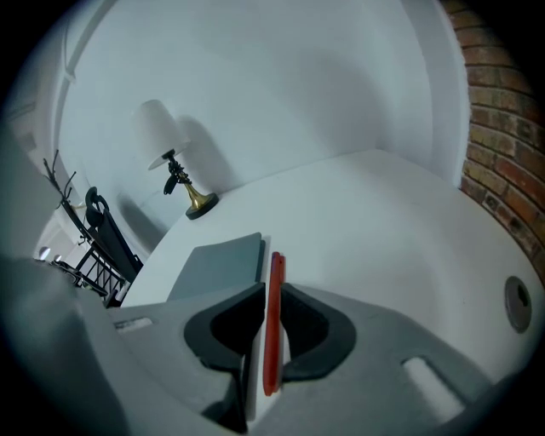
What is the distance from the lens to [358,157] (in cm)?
34.0

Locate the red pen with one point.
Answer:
(272, 324)

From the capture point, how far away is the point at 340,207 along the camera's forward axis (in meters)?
0.20

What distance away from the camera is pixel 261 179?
0.45m

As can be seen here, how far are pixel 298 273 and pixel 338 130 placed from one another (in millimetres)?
437

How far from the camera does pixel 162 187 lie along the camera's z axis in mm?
492

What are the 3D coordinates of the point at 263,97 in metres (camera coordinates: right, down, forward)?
(-0.028, -0.356, 0.300)

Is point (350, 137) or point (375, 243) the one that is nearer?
point (375, 243)

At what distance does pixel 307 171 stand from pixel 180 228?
45.4 cm

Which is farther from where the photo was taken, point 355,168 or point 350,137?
point 350,137

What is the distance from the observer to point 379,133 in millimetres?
322

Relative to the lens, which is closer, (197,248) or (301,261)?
(301,261)

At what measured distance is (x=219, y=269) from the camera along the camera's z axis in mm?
172

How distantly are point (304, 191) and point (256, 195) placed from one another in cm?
13.7

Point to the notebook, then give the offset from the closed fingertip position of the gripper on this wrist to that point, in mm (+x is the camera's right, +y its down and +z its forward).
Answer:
(217,266), offset (-76, 20, 72)

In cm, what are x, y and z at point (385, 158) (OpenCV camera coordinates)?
(32.0, -16.7, 27.9)

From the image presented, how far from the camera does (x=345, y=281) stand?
116 millimetres

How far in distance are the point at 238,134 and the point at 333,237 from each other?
411mm

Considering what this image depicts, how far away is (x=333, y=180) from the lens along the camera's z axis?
10.86 inches
